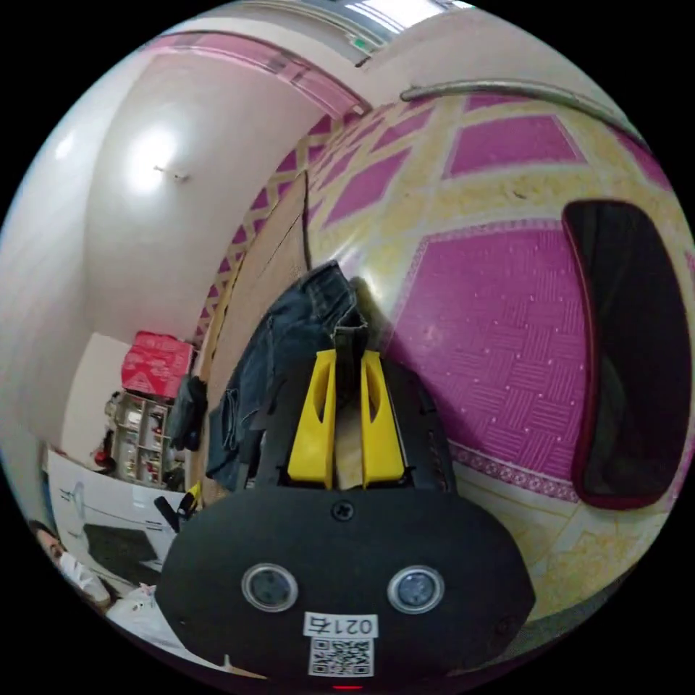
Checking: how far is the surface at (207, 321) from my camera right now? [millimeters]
2516 millimeters.

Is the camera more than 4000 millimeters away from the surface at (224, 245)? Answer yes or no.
No.

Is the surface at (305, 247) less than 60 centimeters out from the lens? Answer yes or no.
Yes.

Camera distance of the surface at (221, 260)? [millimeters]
1864 millimeters.

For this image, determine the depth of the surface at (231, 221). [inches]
61.0 inches.

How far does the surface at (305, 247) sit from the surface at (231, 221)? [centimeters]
181.9 centimeters.

